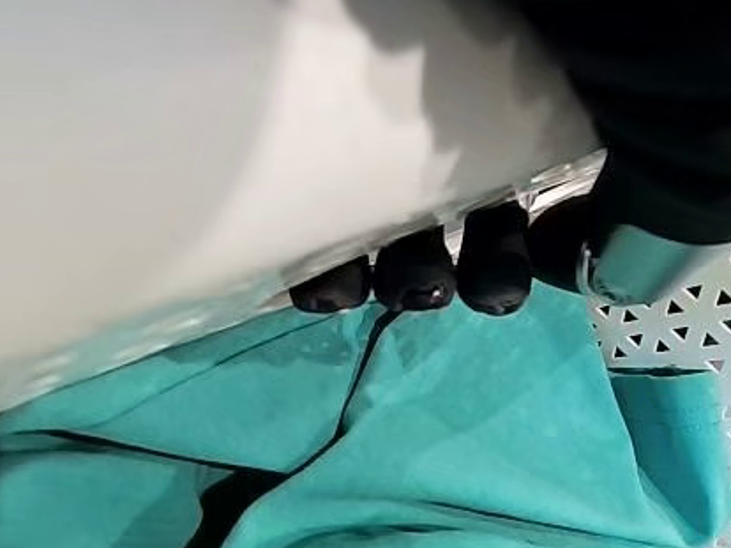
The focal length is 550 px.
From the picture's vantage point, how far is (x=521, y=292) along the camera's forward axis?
9.9 cm

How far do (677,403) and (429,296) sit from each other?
0.404ft

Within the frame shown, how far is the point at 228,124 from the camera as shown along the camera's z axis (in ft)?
0.16

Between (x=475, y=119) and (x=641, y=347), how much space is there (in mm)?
179

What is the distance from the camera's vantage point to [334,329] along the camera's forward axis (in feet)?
0.52

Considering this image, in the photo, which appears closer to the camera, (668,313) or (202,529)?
(202,529)

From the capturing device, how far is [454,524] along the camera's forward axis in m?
0.14

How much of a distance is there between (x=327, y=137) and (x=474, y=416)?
0.423 ft

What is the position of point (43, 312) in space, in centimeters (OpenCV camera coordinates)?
(-2.7, 0.3, 4.9)

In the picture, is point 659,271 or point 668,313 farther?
point 668,313

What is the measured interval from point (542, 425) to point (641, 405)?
0.134ft

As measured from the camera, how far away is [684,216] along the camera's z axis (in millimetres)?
69

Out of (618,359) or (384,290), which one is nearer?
(384,290)

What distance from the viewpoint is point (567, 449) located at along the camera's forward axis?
0.17 metres

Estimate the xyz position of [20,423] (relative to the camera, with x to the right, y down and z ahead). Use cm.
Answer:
(-7.6, 3.3, 12.6)

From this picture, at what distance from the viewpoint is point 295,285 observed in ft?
0.31

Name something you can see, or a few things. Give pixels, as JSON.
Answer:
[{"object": "teal cloth", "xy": [406, 534]}]

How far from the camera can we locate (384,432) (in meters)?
0.15
